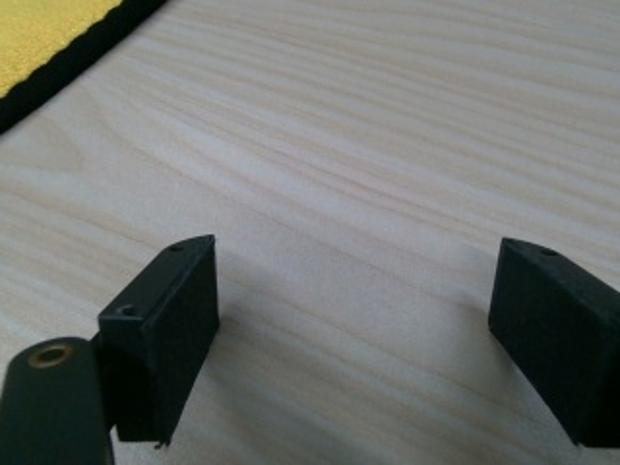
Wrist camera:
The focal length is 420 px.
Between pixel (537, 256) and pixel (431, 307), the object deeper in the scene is pixel (431, 307).
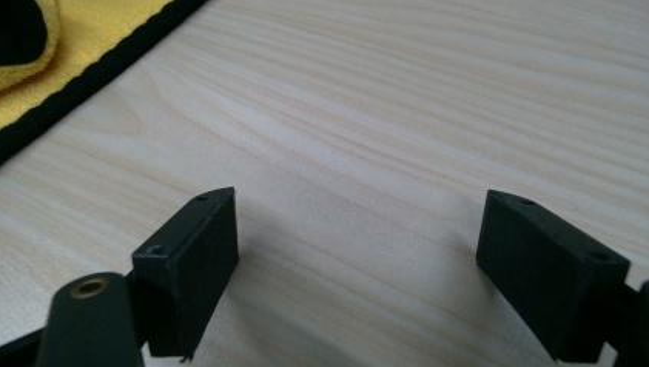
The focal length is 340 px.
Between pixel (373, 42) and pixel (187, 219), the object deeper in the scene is pixel (373, 42).
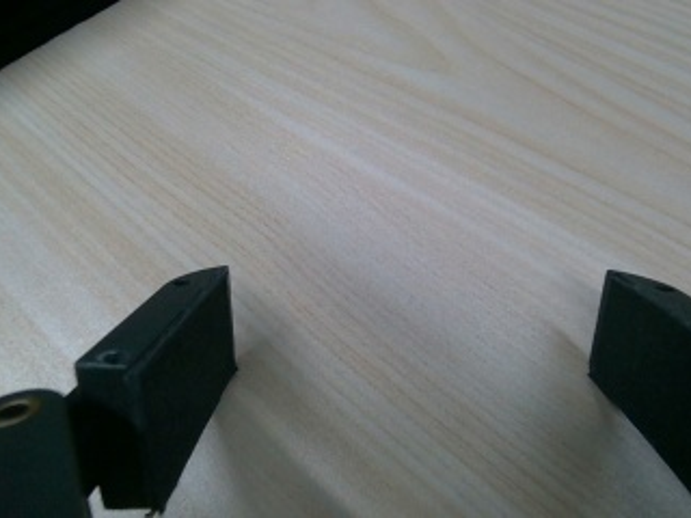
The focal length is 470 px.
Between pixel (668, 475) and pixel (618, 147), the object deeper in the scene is pixel (618, 147).
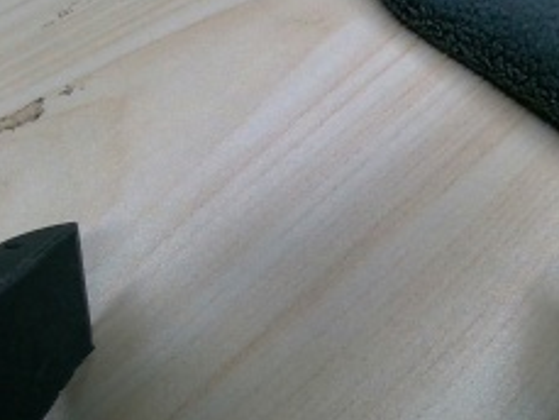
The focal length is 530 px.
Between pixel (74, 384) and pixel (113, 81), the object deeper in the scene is pixel (113, 81).
